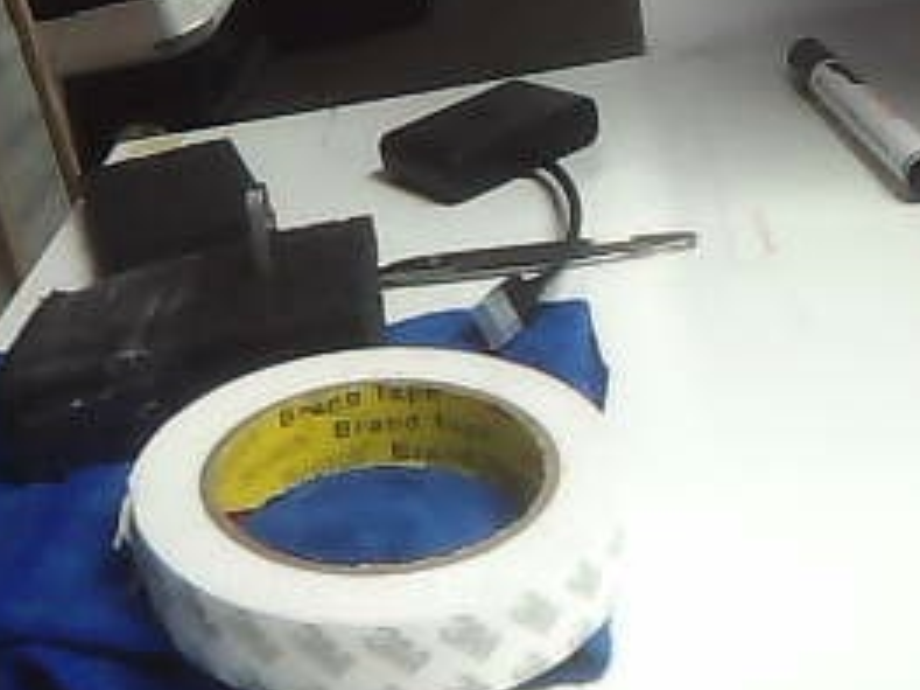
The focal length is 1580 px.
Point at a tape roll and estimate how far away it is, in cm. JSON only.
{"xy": [456, 628], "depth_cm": 32.5}
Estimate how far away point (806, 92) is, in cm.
60.9
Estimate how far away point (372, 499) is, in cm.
38.3
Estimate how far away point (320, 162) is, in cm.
66.8
